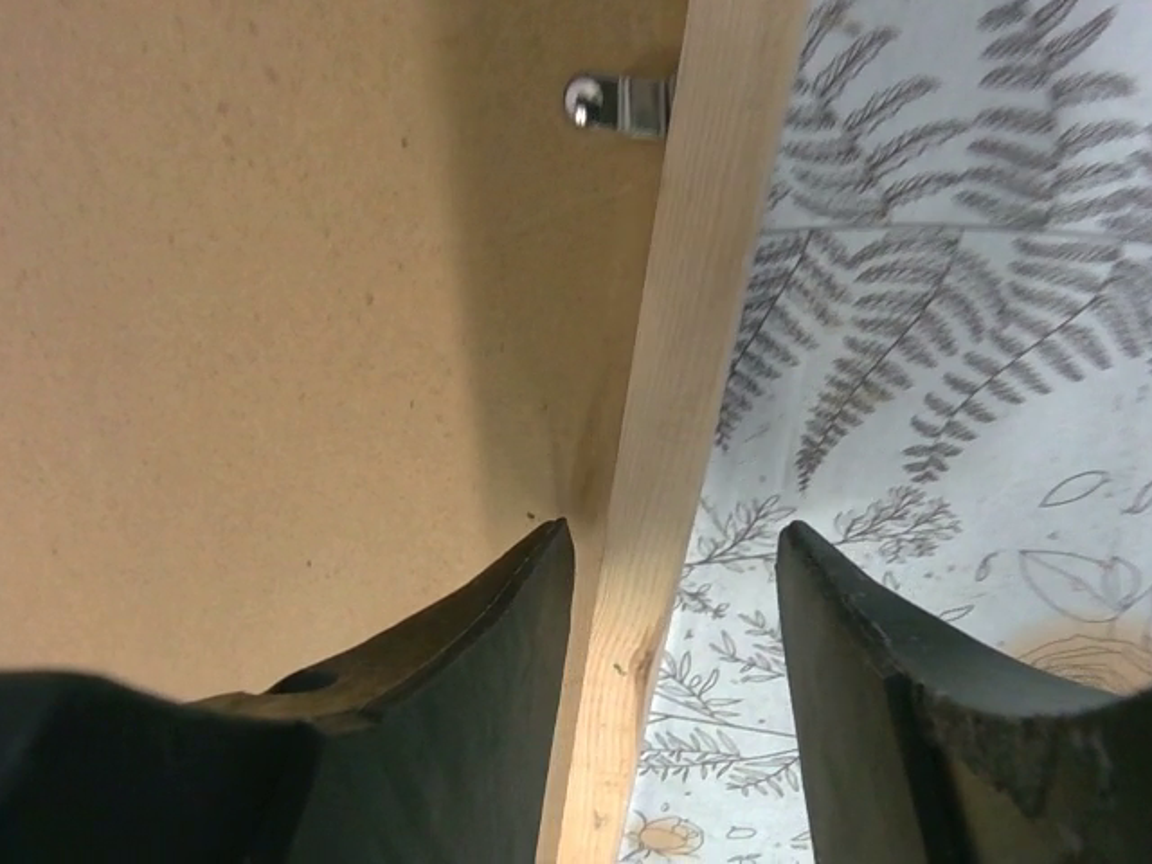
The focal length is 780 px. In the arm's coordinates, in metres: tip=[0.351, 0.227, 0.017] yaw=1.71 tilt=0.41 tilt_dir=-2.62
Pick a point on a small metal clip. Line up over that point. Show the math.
Small metal clip: pixel (620, 103)
Going straight down, the gripper lands at: (675, 526)
Gap right in the image ≈ -0.008 m
Gap up in the image ≈ 0.076 m
Image right, in the arm's axes = (cos(yaw), sin(yaw)) = (cos(1.71), sin(1.71)) = (-0.139, 0.990)
Image up, in the arm's axes = (-sin(yaw), cos(yaw)) = (-0.990, -0.139)
Move = gap right * image right + gap up * image up = -0.008 * (-0.139, 0.990) + 0.076 * (-0.990, -0.139) = (-0.074, -0.018) m
Goal = tip + move = (0.351, 0.227) + (-0.074, -0.018) = (0.277, 0.209) m
Length of the move = sqrt((-0.074)^2 + (-0.018)^2) = 0.076 m
Lined up before moving (within 0.02 m)? 0.076 >= 0.02, so no
